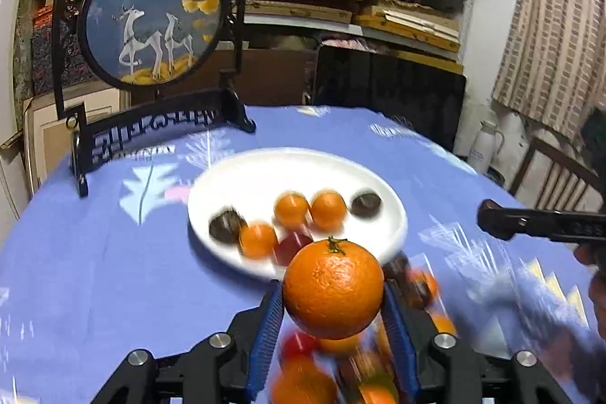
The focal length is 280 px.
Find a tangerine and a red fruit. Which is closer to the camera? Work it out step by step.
Tangerine: pixel (332, 288), depth ≈ 10.4 cm
Red fruit: pixel (296, 345), depth ≈ 18.9 cm
Comparison: 10.4 < 18.9
Answer: tangerine
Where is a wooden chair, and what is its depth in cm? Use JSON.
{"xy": [551, 173], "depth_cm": 70.3}
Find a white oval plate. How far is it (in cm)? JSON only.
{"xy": [381, 192], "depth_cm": 38.2}
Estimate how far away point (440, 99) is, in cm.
152.4
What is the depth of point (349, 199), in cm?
39.4
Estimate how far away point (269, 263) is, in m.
0.267
